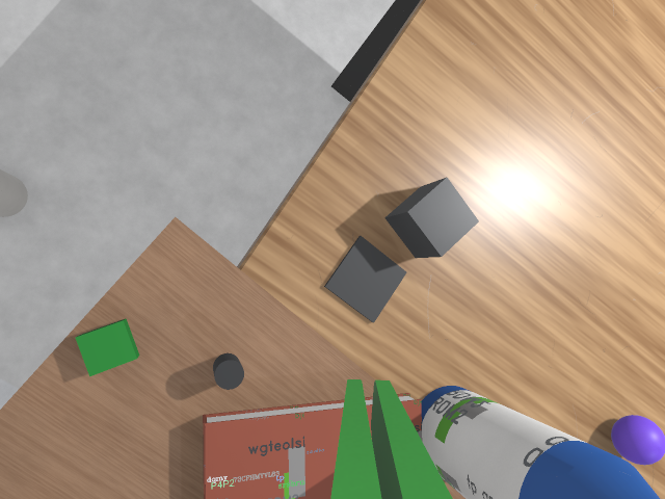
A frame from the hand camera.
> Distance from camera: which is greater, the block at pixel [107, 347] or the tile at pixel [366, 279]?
the tile
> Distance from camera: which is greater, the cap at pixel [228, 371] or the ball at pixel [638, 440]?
the ball
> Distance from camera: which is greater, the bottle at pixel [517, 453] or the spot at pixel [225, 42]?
the spot at pixel [225, 42]
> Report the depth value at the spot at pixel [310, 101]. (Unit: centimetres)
about 115.4 centimetres
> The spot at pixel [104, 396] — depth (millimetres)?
about 298 millimetres
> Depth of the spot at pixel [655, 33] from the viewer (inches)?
about 17.7 inches
